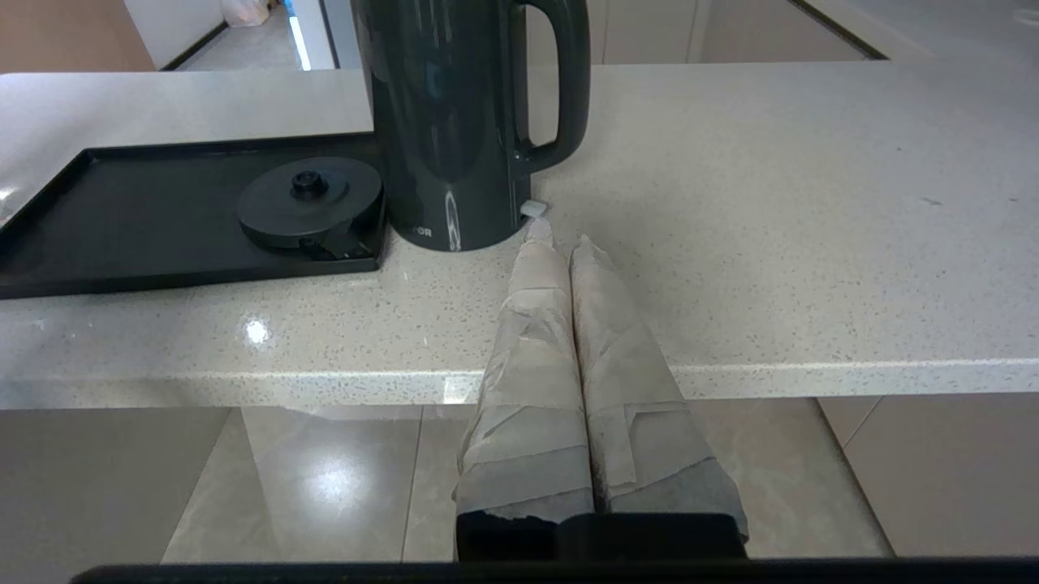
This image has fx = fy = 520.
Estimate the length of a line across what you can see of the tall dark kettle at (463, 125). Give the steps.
Physical size ~ 16.6 cm
Edges: (374, 125), (585, 125)
Size in the image = 585 - 374 = 211 px
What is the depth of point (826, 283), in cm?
43.9
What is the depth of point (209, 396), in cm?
37.7
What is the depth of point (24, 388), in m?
0.368
